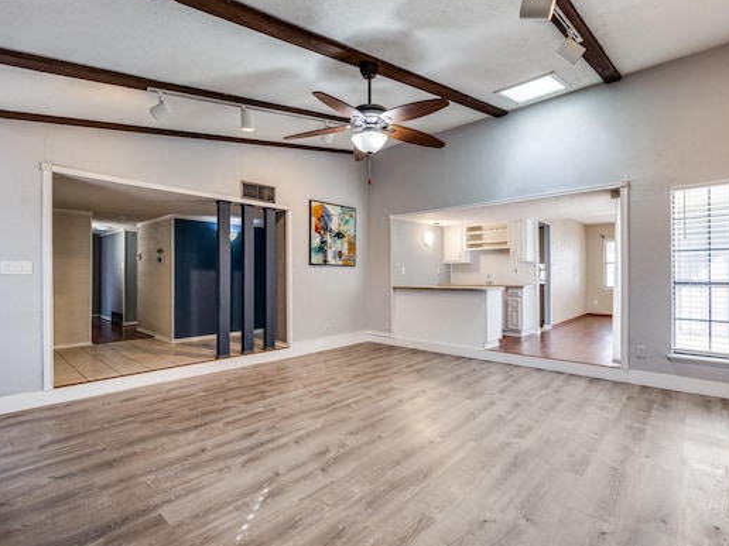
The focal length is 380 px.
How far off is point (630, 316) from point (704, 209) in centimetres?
127

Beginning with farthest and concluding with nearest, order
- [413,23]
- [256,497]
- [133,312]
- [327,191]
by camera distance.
1. [133,312]
2. [327,191]
3. [413,23]
4. [256,497]

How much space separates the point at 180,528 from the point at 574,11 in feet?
14.0

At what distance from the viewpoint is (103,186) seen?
428cm

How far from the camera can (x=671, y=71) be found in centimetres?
390

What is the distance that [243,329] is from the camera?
523 cm

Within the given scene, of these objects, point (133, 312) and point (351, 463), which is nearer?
point (351, 463)

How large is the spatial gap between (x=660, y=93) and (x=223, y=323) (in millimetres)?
5644

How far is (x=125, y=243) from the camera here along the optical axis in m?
8.67

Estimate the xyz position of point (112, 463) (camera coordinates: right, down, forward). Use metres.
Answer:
(-1.67, 1.26, 2.48)

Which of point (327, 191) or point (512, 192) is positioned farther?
point (327, 191)

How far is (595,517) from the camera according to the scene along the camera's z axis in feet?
6.32

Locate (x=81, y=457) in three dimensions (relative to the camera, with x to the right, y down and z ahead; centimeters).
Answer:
(-194, 126, 256)

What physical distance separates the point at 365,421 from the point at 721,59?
15.6 feet

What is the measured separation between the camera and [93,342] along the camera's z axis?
6.50m

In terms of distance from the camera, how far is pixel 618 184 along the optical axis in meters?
4.23

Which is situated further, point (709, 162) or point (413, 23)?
point (709, 162)

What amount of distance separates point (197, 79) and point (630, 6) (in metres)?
3.58

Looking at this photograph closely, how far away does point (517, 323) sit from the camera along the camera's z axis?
7.12 m

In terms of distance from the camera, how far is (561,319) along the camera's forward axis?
8745mm

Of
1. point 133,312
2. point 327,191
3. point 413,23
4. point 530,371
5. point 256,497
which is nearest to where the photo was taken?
point 256,497

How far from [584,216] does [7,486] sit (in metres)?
9.08

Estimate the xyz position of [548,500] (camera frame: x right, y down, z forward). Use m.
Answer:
(0.99, 1.23, 2.07)
